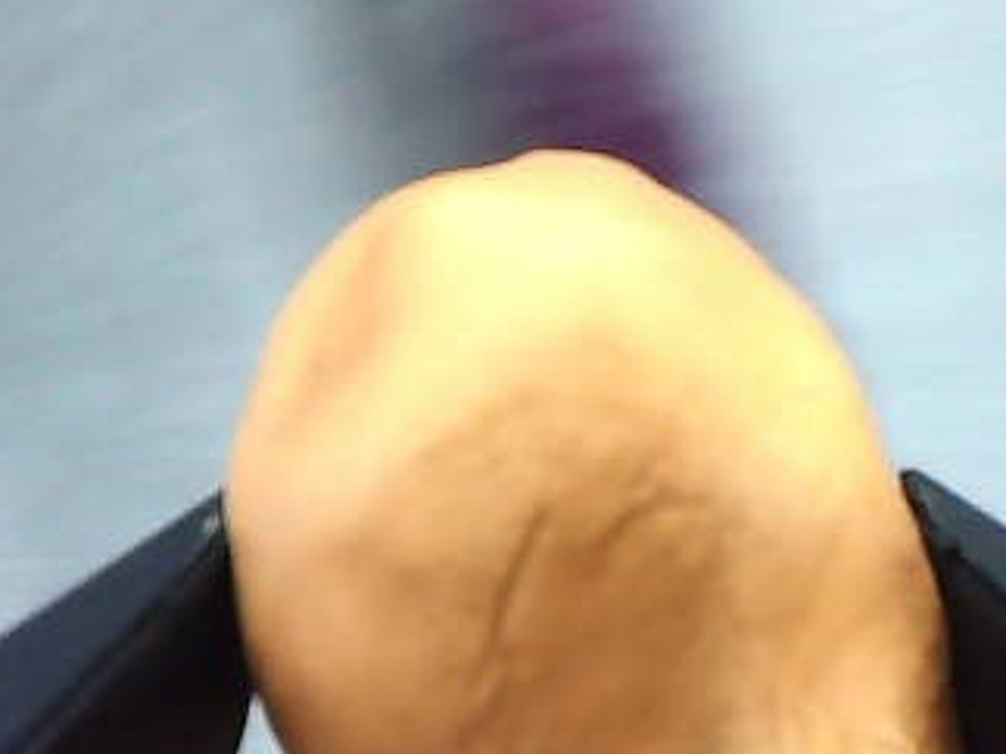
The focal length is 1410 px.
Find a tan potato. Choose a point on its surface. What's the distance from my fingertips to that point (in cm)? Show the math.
Where the fingertips would meet: pixel (580, 521), depth ≈ 13.3 cm
Tan potato: pixel (596, 630), depth ≈ 9.3 cm
Ahead = object depth − fingertip depth = 9.3 − 13.3 = -4.0 cm
Right of the fingertips ≈ 0.1 cm
Down from the fingertips ≈ -0.1 cm
Total distance = √(ahead² + right² + down²) = √((-4.0)² + 0.1² + (-0.1)²) = 4.0 cm
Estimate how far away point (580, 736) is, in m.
0.09
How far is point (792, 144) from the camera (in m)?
0.26
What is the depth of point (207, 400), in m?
0.24
